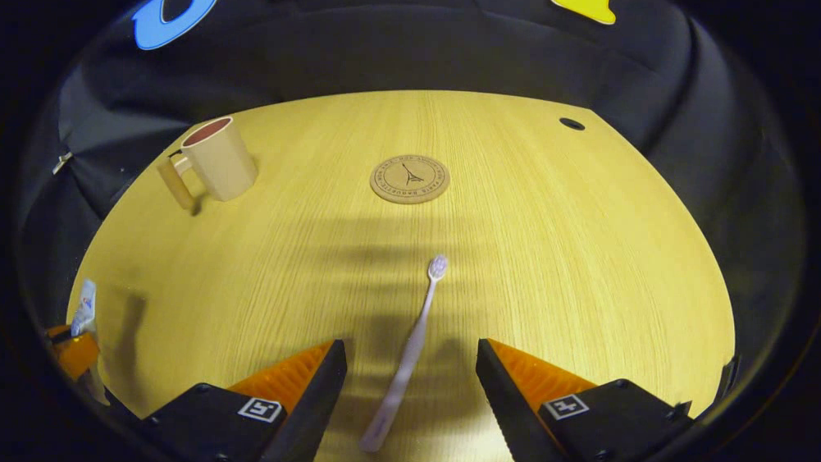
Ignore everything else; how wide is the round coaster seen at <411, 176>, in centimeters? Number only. 9.5
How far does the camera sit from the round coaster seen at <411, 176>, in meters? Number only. 0.316
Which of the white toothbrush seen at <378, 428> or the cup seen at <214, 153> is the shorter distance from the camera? white toothbrush
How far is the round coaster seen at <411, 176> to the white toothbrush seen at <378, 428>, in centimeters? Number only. 29.8
